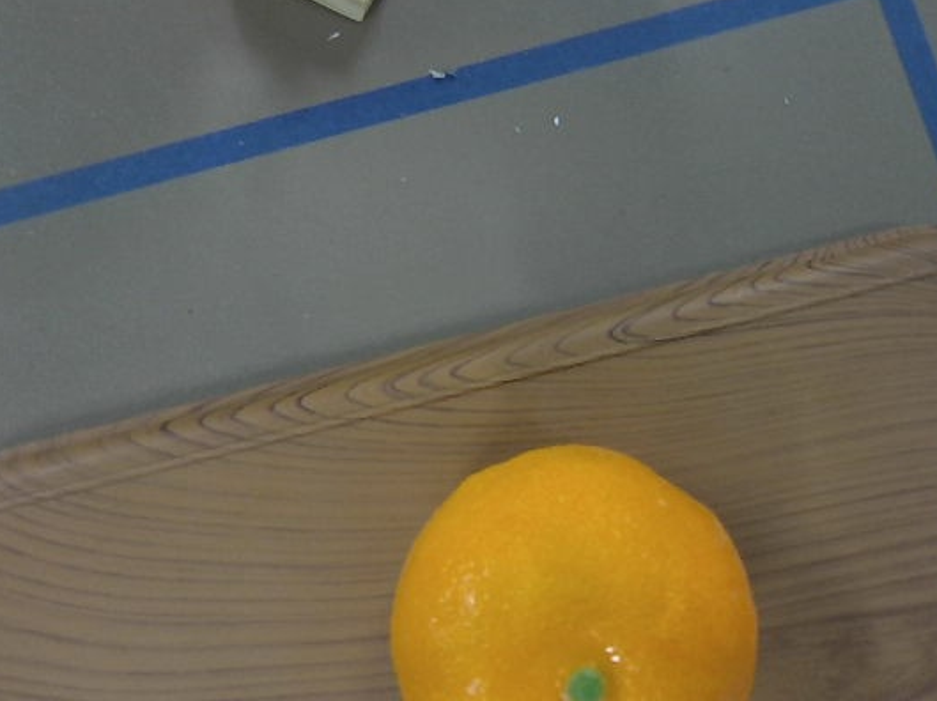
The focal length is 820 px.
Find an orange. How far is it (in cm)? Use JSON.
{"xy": [569, 576], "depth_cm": 15.2}
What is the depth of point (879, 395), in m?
0.215
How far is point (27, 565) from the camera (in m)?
0.197
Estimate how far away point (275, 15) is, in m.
0.235
